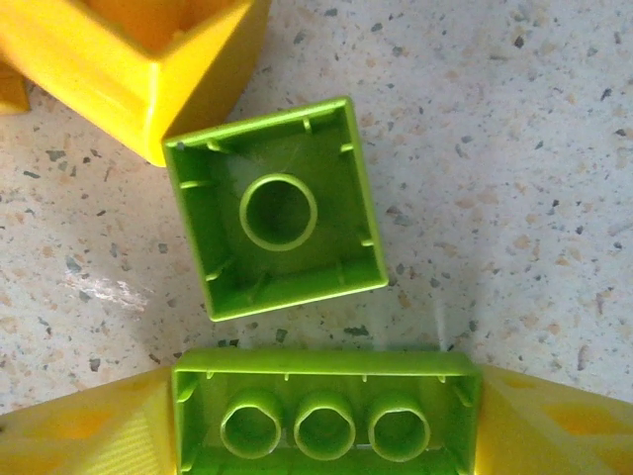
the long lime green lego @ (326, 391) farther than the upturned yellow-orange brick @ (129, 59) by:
4 centimetres.
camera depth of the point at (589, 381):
9 centimetres.
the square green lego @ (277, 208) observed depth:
9 centimetres.
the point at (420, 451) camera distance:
8 centimetres.
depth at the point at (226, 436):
8 centimetres.
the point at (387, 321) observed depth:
9 centimetres.
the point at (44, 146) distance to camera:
9 centimetres.
